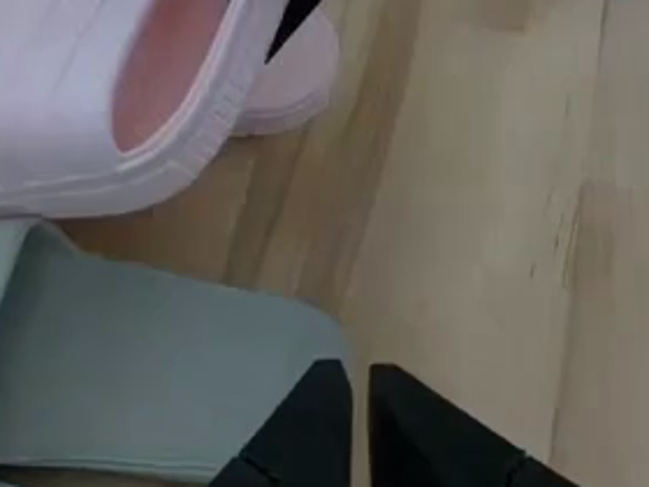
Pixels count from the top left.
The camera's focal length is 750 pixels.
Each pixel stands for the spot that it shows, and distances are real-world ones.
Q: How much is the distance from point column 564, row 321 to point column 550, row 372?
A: Approx. 3.0 cm.
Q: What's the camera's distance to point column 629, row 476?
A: Approx. 35.7 cm.
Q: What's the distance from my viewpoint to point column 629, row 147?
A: Approx. 45.3 cm.
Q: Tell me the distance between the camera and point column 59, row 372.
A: Approx. 30.2 cm.
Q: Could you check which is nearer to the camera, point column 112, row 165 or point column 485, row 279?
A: Point column 112, row 165.
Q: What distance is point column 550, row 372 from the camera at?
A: Approx. 38.2 cm.
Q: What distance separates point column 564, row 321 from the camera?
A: Approx. 39.6 cm.
